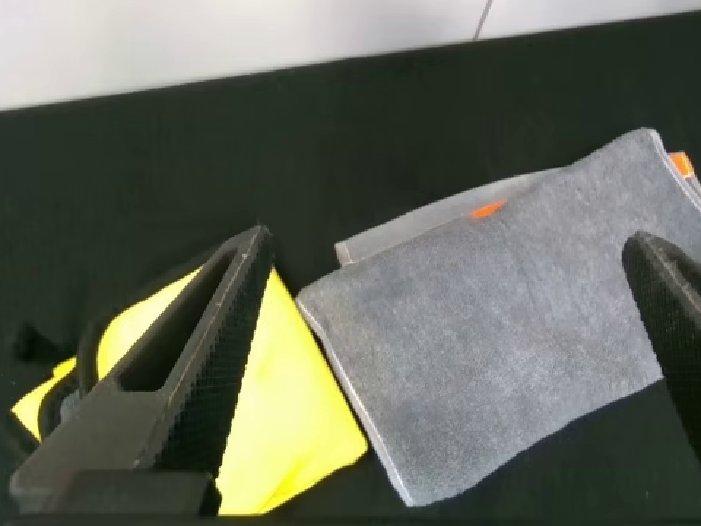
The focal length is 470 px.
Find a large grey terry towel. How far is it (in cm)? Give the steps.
Position in the image: (476, 323)
Edges: (490, 214), (593, 410)
Span in pixels = √((593 - 490)² + (410 - 214)²) = 221 px
Real span ≈ 16.1 cm
Depth = focal length · real span / span in pixels = 470 · 16.1 / 221 = 34.2 cm
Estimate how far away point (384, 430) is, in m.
0.30
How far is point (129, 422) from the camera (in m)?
0.07
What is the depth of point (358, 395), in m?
0.31
